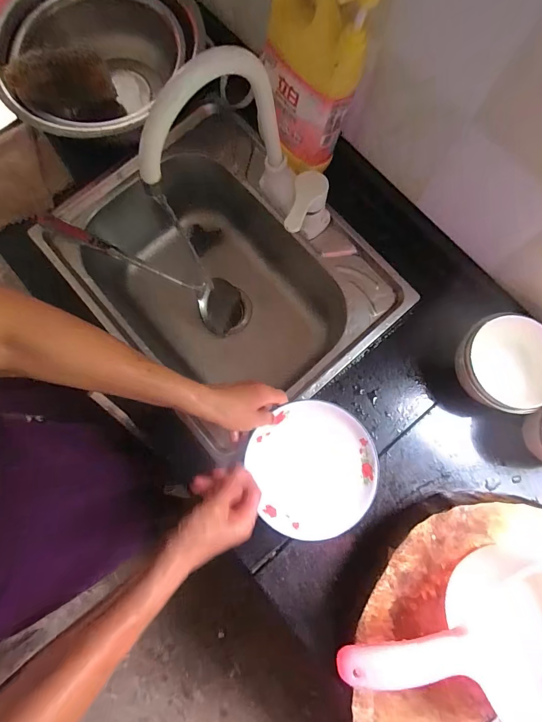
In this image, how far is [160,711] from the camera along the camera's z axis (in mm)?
1047

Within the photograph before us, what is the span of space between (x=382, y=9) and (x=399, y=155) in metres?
0.18

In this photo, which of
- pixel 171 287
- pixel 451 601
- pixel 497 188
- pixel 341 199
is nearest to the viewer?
pixel 451 601

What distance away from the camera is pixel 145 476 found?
0.62m

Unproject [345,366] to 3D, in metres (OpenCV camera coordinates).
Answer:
(0.116, 0.008, 0.549)

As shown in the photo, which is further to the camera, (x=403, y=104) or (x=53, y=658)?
(x=403, y=104)

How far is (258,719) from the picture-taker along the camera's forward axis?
40.98 inches

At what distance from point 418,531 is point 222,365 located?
1.529ft

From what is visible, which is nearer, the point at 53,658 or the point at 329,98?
the point at 53,658

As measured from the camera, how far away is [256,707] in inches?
41.00

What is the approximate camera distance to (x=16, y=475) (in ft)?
1.76

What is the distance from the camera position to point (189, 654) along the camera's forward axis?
3.532ft

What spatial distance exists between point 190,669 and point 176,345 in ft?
3.35

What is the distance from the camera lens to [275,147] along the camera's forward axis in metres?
0.49

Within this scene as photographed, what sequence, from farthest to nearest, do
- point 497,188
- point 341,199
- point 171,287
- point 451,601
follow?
1. point 171,287
2. point 341,199
3. point 497,188
4. point 451,601

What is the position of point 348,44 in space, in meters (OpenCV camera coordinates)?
(0.091, -0.372, 0.416)

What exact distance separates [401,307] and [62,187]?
578 mm

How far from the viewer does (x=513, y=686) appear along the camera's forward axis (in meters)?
0.36

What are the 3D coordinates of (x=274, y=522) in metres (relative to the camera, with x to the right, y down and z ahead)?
(0.005, 0.226, 0.495)

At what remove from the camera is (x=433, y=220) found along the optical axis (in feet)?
1.83

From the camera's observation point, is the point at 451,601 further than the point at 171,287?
No

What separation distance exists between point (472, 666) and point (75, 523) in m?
0.55

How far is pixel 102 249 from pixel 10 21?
1.584 feet
